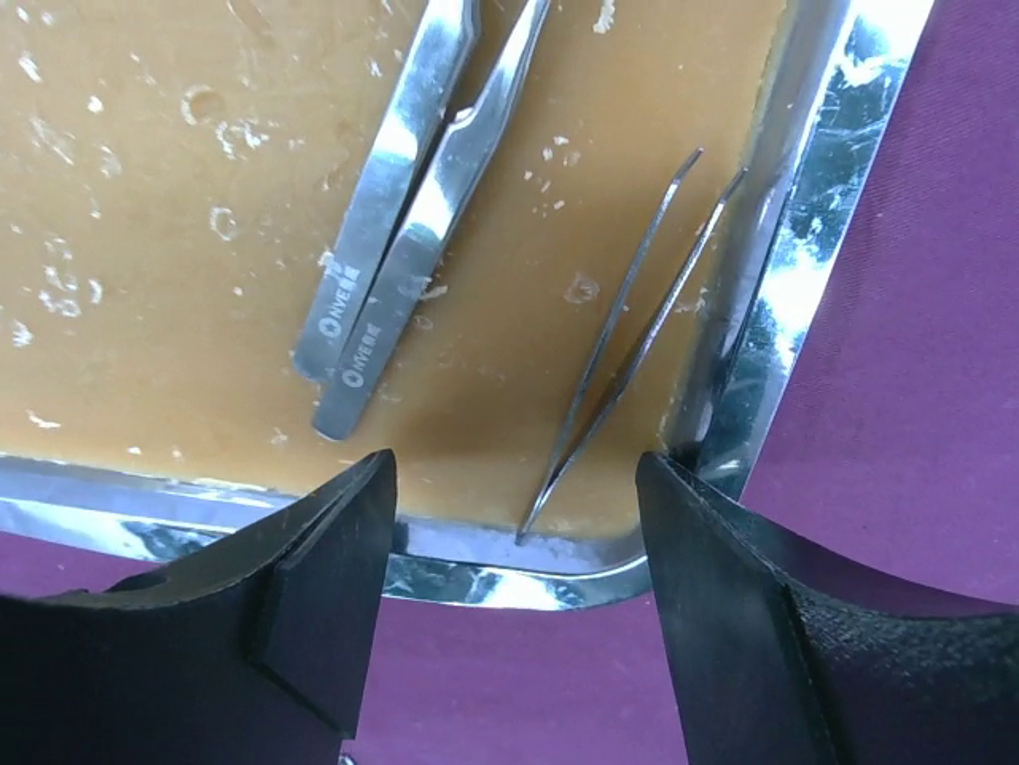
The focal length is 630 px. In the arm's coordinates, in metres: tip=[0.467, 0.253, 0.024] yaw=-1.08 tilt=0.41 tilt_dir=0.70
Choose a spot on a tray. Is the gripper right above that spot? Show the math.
Tray: pixel (844, 51)
Going straight down, the gripper lands at: (518, 457)
Error right in the picture ≈ 0.054 m
Error up in the picture ≈ 0.088 m
Picture right, in the arm's axes = (cos(yaw), sin(yaw)) = (cos(-1.08), sin(-1.08)) = (0.471, -0.882)
Picture up, in the arm's axes = (-sin(yaw), cos(yaw)) = (0.882, 0.471)
Move = error right × picture right + error up × picture up = 0.054 × (0.471, -0.882) + 0.088 × (0.882, 0.471) = (0.103, -0.006) m
Goal = tip + move = (0.467, 0.253) + (0.103, -0.006) = (0.570, 0.247) m
Distance to move = √(0.103² + (-0.006)²) = 0.103 m
Lined up (within 0.02 m)? 0.103 ≥ 0.02, so no
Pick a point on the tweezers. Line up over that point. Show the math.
Tweezers: pixel (387, 254)
Going straight down, the gripper lands at: (518, 457)
Error right in the picture ≈ -0.026 m
Error up in the picture ≈ 0.051 m
Picture right, in the arm's axes = (cos(yaw), sin(yaw)) = (cos(-1.08), sin(-1.08)) = (0.471, -0.882)
Picture up, in the arm's axes = (-sin(yaw), cos(yaw)) = (0.882, 0.471)
Move = error right × picture right + error up × picture up = -0.026 × (0.471, -0.882) + 0.051 × (0.882, 0.471) = (0.033, 0.047) m
Goal = tip + move = (0.467, 0.253) + (0.033, 0.047) = (0.500, 0.300) m
Distance to move = √(0.033² + 0.047²) = 0.057 m
Lined up to begin with (within 0.02 m)? 0.057 ≥ 0.02, so no
